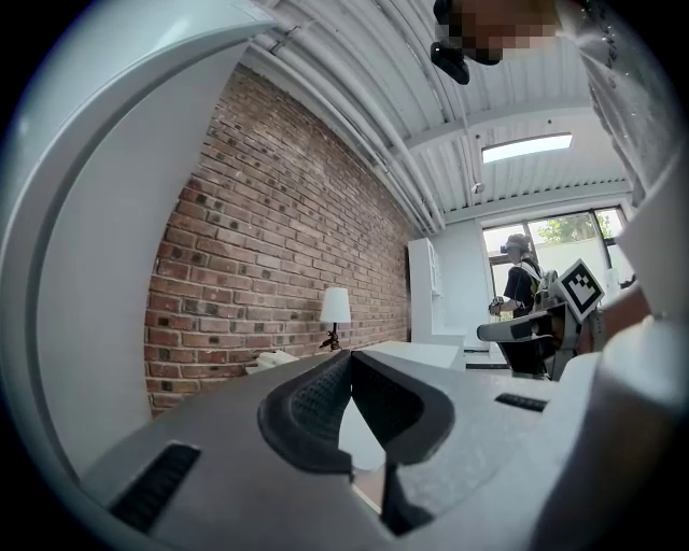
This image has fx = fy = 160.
Query: Find the distance between pixel 482,277 and the camera.
a) 1.09 m
b) 1.57 m
c) 2.24 m
d) 3.21 m
Result: c
Query: Pixel 338,171 or pixel 467,269: which one is farther away from the camera?
a) pixel 467,269
b) pixel 338,171
Result: a
Query: What's nearer the camera in this picture, pixel 450,244 or pixel 413,248?
a) pixel 413,248
b) pixel 450,244
Result: a
Query: dist pixel 482,277 to pixel 307,143?
a) 5.03 m
b) 3.01 m
Result: b
Query: Quick one: depth of pixel 307,143?
a) 1.69 m
b) 0.93 m
Result: b
Query: I want to know how far pixel 380,199 is from the camera.
a) 2.67 m
b) 1.67 m
Result: b
